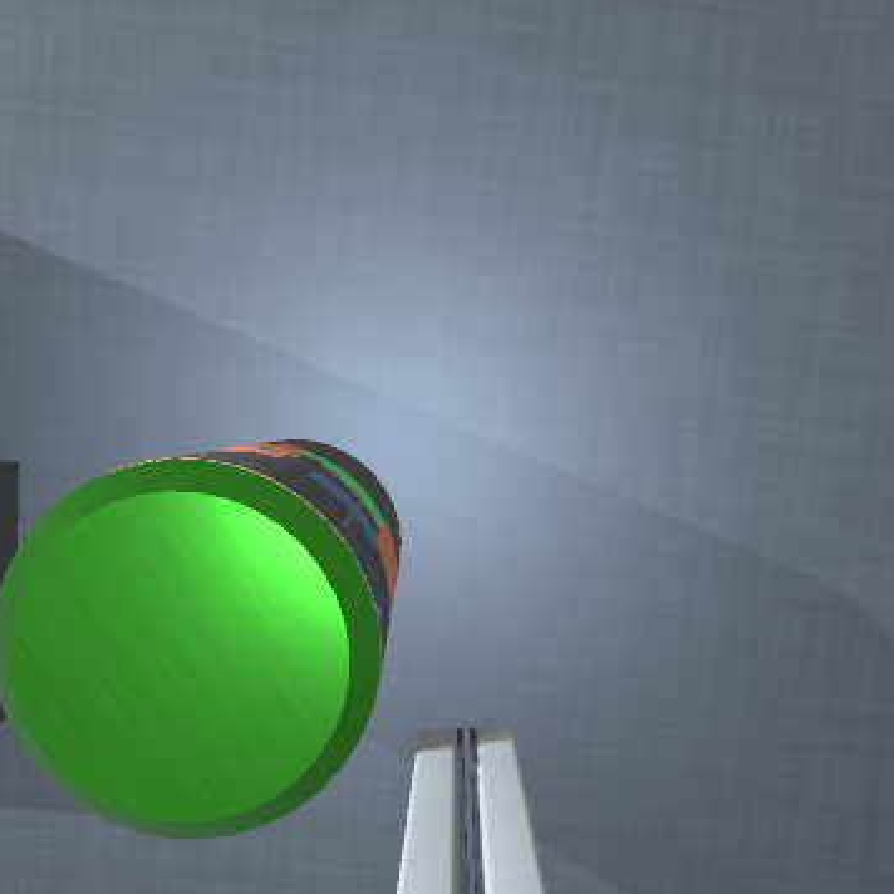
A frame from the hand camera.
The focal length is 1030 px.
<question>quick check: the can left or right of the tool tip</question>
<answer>left</answer>
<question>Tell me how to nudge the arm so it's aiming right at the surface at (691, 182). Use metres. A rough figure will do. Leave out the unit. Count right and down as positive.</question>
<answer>[0.06, -0.12]</answer>
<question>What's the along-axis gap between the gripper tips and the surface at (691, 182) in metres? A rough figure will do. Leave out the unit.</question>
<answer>0.12</answer>
